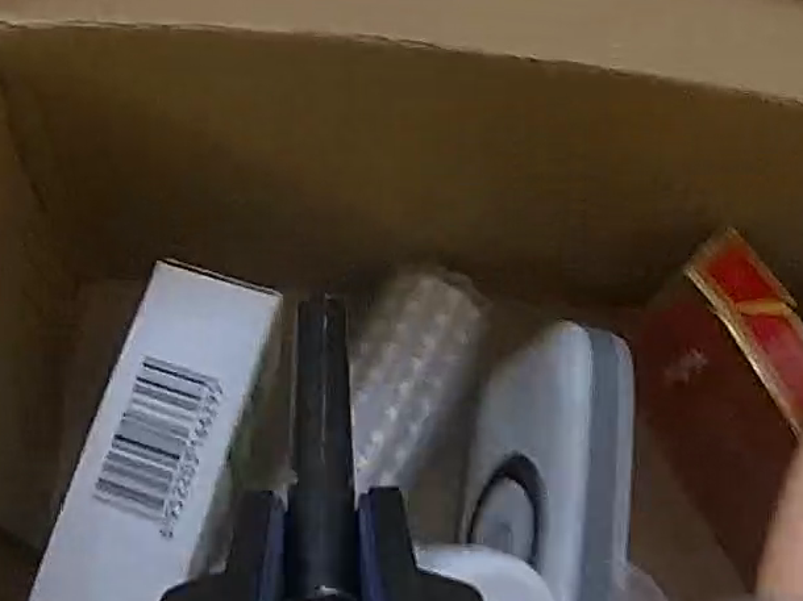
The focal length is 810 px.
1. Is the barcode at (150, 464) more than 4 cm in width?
No
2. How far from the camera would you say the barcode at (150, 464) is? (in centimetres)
15
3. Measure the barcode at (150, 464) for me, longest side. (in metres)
0.03
